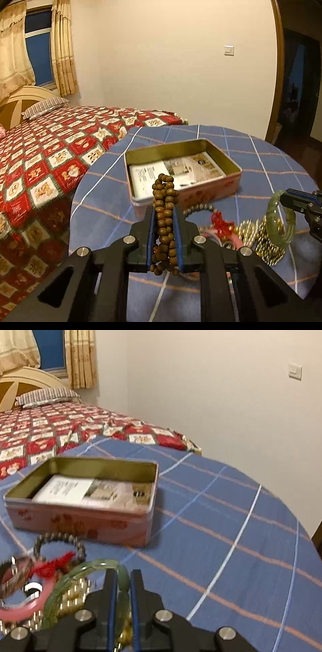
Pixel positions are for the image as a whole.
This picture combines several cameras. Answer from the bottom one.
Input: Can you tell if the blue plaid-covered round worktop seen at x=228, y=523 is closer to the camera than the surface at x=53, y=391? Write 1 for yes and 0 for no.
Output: 1
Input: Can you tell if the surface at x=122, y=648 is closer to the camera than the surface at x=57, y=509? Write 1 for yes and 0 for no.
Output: 1
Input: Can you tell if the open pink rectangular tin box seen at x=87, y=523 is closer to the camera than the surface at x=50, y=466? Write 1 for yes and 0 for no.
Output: 1
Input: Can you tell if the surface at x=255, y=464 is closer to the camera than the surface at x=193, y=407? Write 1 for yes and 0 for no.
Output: 1
